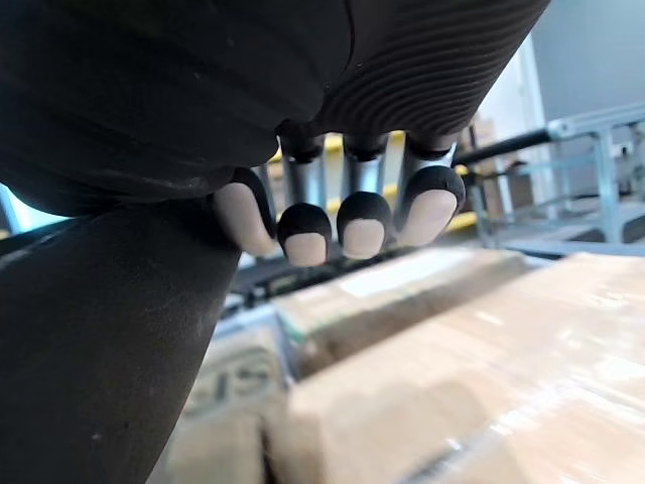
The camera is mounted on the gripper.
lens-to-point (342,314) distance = 0.247 m
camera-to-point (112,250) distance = 0.072 m
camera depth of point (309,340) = 0.227 m
